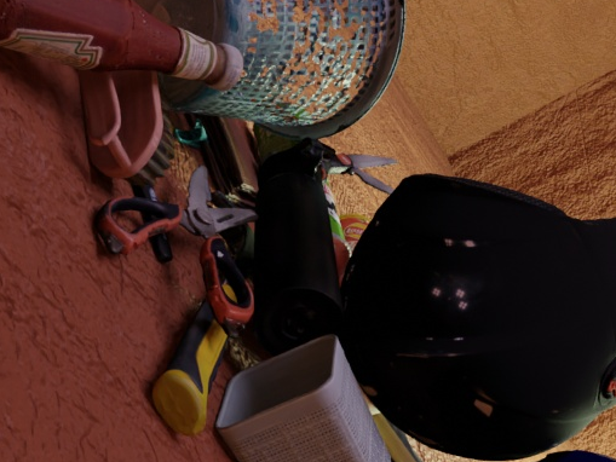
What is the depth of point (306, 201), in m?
1.15
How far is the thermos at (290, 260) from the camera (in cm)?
91.6
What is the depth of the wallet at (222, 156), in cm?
109.0
